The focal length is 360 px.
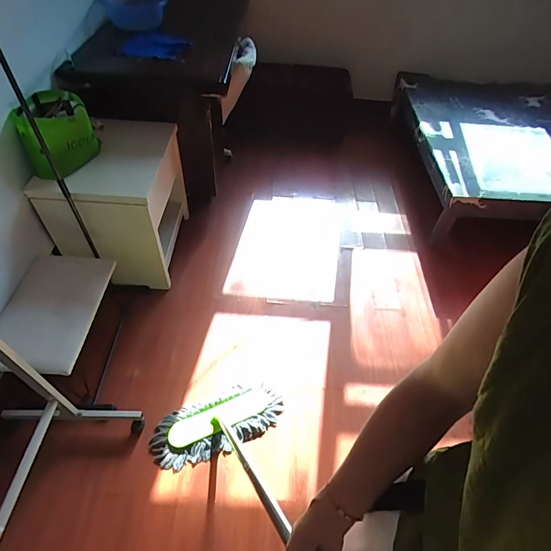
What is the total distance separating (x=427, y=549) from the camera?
0.375m

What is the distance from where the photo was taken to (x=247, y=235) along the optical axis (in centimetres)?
214.4

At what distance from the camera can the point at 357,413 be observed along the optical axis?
4.448ft

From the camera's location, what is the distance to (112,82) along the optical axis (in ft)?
4.585

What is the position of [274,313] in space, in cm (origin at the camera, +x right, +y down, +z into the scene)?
(-0.4, 17.2, 164.3)

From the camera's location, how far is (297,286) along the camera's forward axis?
233.5 cm

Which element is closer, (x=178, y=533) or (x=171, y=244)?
(x=178, y=533)

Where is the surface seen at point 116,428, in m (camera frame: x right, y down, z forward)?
(-0.540, 0.519, 1.231)

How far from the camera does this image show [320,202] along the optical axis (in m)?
2.145

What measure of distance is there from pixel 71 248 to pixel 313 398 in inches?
43.83

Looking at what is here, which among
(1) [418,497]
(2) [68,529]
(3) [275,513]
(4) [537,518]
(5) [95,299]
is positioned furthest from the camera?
(5) [95,299]

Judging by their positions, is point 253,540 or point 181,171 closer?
point 253,540

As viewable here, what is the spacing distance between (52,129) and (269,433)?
1.254 m

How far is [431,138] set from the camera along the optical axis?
2.137m

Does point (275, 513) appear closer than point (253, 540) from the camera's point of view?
Yes

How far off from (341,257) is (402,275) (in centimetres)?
31.7

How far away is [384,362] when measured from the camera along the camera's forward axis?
150.3 centimetres

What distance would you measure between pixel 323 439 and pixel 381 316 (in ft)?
2.071

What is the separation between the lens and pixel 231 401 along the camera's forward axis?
1359 mm

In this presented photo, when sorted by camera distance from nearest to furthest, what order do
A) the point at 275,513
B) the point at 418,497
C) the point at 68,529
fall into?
1. the point at 418,497
2. the point at 275,513
3. the point at 68,529

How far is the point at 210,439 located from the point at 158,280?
70.9 cm

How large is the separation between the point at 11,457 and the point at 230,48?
175.4 centimetres

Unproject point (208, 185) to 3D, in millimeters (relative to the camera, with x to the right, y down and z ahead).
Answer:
(-351, -469, 1893)
